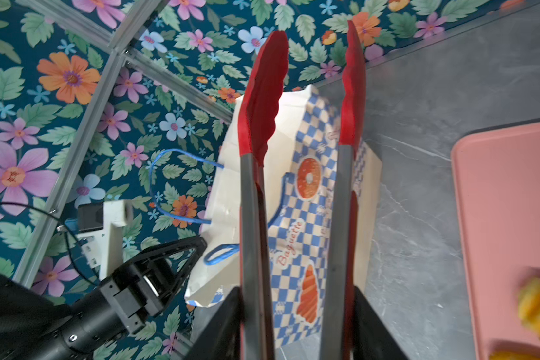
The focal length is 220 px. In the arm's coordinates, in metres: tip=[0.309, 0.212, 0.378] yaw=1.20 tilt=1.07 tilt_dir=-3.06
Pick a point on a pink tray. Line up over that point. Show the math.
Pink tray: at (522, 170)
Spot straight below the gripper: (291, 296)
Gap right in the image ≈ 0.153 m
Gap up in the image ≈ 0.143 m
Image right, in the arm's axes = (cos(yaw), sin(yaw)) = (cos(1.20), sin(1.20)) = (0.362, 0.932)
Image up, in the arm's axes = (-sin(yaw), cos(yaw)) = (-0.932, 0.362)
Move = gap right × image right + gap up × image up = 0.153 × (0.362, 0.932) + 0.143 × (-0.932, 0.362) = (-0.078, 0.194) m
New position = tip + move = (0.309, 0.212) + (-0.078, 0.194) = (0.231, 0.406) m
Length of the move = √((-0.078)² + 0.194²) = 0.209 m
Lined up already (within 0.02 m)? 0.209 ≥ 0.02, so no
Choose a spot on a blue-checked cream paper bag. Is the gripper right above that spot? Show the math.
Blue-checked cream paper bag: at (302, 155)
Spot straight below the gripper: (291, 296)
Gap right in the image ≈ -0.064 m (measured parallel to the ground, though from here the point appears right of the landing spot)
Gap up in the image ≈ 0.132 m
Image right, in the arm's axes = (cos(yaw), sin(yaw)) = (cos(1.20), sin(1.20)) = (0.362, 0.932)
Image up, in the arm's axes = (-sin(yaw), cos(yaw)) = (-0.932, 0.362)
Move = gap right × image right + gap up × image up = -0.064 × (0.362, 0.932) + 0.132 × (-0.932, 0.362) = (-0.146, -0.012) m
New position = tip + move = (0.309, 0.212) + (-0.146, -0.012) = (0.163, 0.200) m
Length of the move = √((-0.146)² + (-0.012)²) = 0.146 m
Lined up (within 0.02 m)? 0.146 ≥ 0.02, so no
